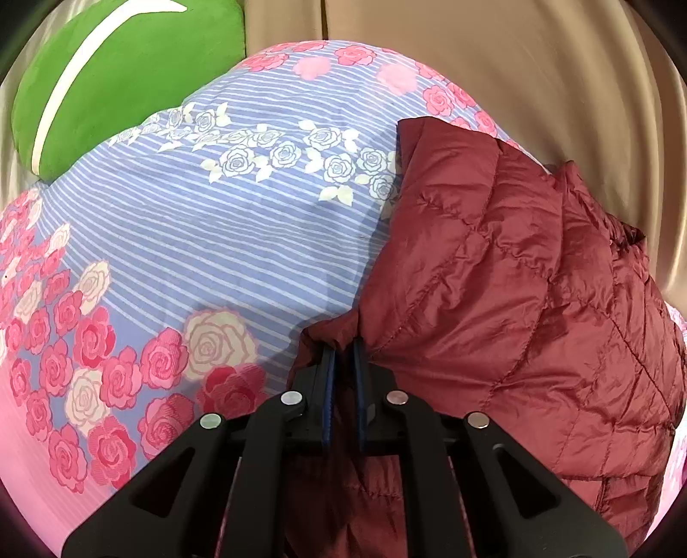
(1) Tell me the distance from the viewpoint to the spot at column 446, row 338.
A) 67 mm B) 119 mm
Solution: B) 119 mm
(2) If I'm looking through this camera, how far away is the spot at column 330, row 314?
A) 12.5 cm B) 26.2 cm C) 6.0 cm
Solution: A) 12.5 cm
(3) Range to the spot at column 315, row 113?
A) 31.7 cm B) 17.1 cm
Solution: B) 17.1 cm
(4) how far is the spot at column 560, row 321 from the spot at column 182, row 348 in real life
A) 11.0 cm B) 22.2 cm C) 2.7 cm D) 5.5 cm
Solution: B) 22.2 cm
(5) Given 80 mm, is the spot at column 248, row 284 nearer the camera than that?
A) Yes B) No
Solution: B) No
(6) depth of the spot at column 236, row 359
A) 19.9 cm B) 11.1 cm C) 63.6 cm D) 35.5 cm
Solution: B) 11.1 cm
